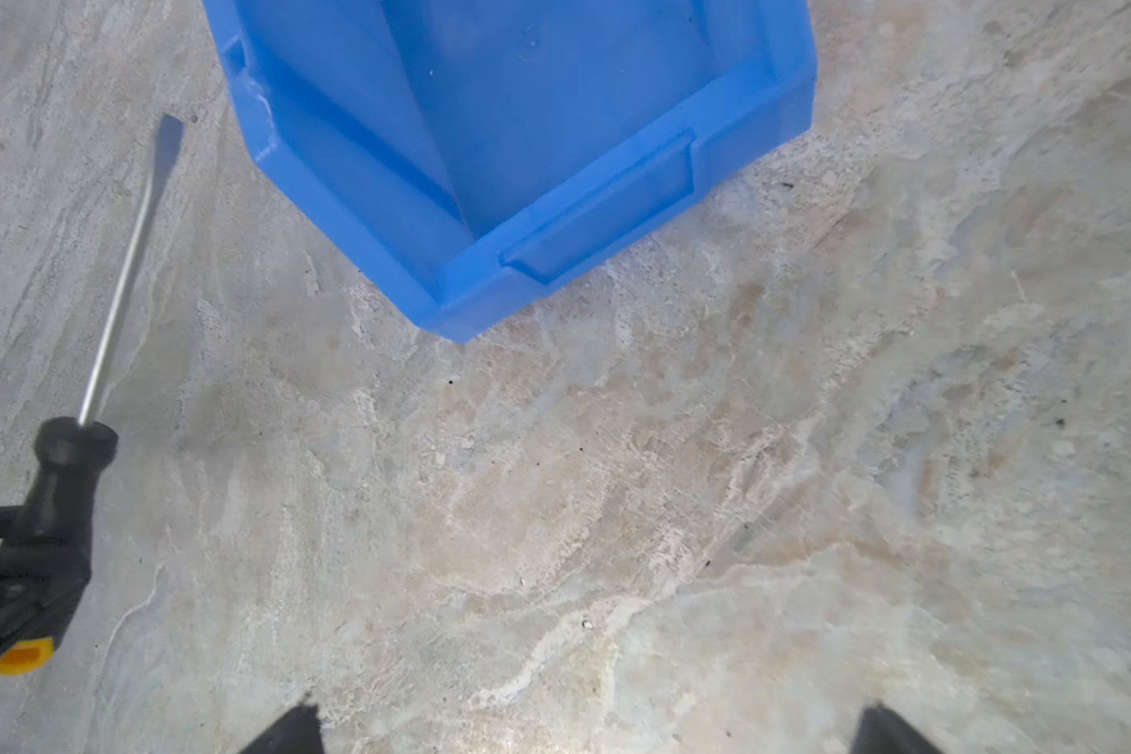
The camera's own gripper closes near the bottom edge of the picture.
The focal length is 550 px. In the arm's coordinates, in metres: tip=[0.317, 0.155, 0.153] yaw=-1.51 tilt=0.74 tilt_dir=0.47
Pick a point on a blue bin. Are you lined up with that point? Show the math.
Blue bin: pixel (592, 216)
Going straight down, the gripper lands at: (725, 632)
Error right in the image ~ -0.029 m
Error up in the image ~ 0.132 m
Image right, in the arm's axes = (cos(yaw), sin(yaw)) = (cos(-1.51), sin(-1.51)) = (0.061, -0.998)
Image up, in the arm's axes = (-sin(yaw), cos(yaw)) = (0.998, 0.061)
Move = error right * image right + error up * image up = -0.029 * (0.061, -0.998) + 0.132 * (0.998, 0.061) = (0.130, 0.037) m
Goal = tip + move = (0.317, 0.155) + (0.130, 0.037) = (0.447, 0.192) m
Length of the move = sqrt(0.130**2 + 0.037**2) = 0.135 m
Lined up (within 0.02 m)? 0.135 >= 0.02, so no
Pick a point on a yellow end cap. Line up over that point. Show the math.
Yellow end cap: pixel (23, 655)
Going straight down, the gripper lands at: (725, 632)
Error right in the image ~ -0.228 m
Error up in the image ~ -0.006 m
Image right, in the arm's axes = (cos(yaw), sin(yaw)) = (cos(-1.51), sin(-1.51)) = (0.061, -0.998)
Image up, in the arm's axes = (-sin(yaw), cos(yaw)) = (0.998, 0.061)
Move = error right * image right + error up * image up = -0.228 * (0.061, -0.998) + (-0.006) * (0.998, 0.061) = (-0.020, 0.227) m
Goal = tip + move = (0.317, 0.155) + (-0.020, 0.227) = (0.297, 0.382) m
Length of the move = sqrt((-0.020)**2 + 0.227**2) = 0.228 m
Already lined up (within 0.02 m)? 0.228 >= 0.02, so no
